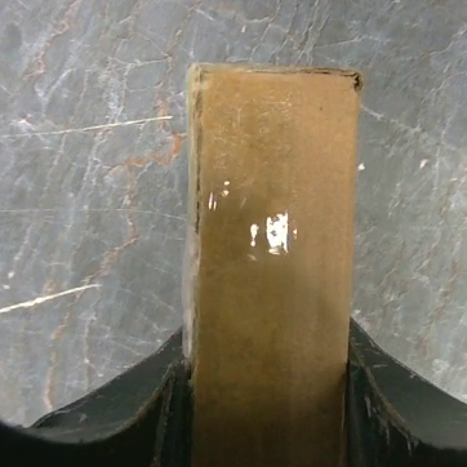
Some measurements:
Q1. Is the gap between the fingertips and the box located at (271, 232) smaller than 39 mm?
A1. nope

